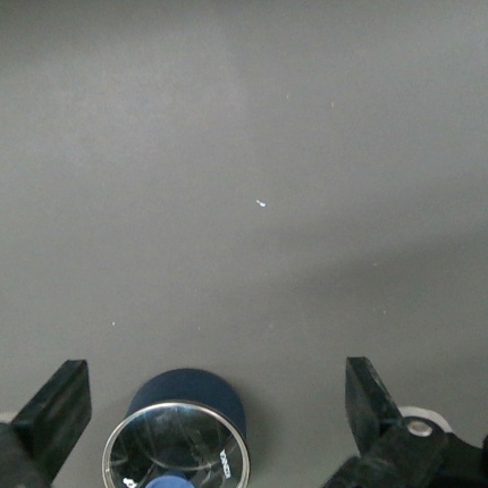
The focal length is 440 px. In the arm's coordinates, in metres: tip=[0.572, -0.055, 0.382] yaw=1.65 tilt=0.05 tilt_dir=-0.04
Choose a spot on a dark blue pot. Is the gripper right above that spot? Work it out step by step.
Dark blue pot: at (183, 437)
Spot straight below the gripper: (240, 227)
Error right in the image ≈ -0.073 m
Error up in the image ≈ -0.244 m
Image right, in the arm's axes = (cos(yaw), sin(yaw)) = (cos(1.65), sin(1.65)) = (-0.079, 0.997)
Image up, in the arm's axes = (-sin(yaw), cos(yaw)) = (-0.997, -0.079)
Move = error right × image right + error up × image up = -0.073 × (-0.079, 0.997) + (-0.244) × (-0.997, -0.079) = (0.249, -0.054) m
Goal = tip + move = (0.572, -0.055) + (0.249, -0.054) = (0.821, -0.109) m
Distance to move = √(0.249² + (-0.054)²) = 0.255 m
Lined up (within 0.02 m)? 0.255 ≥ 0.02, so no
